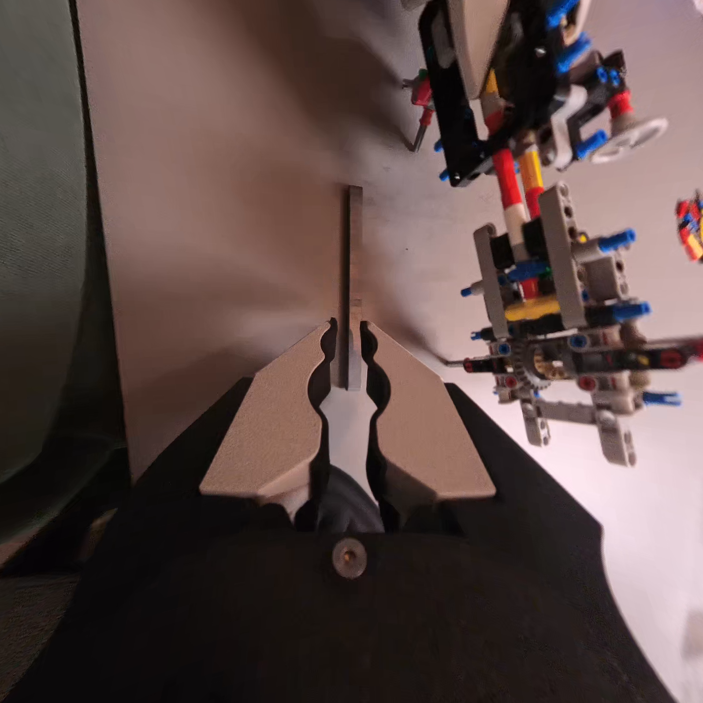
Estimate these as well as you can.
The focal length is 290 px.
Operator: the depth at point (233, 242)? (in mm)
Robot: 158
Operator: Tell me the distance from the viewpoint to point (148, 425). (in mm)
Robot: 143
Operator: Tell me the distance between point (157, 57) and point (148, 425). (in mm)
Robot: 185
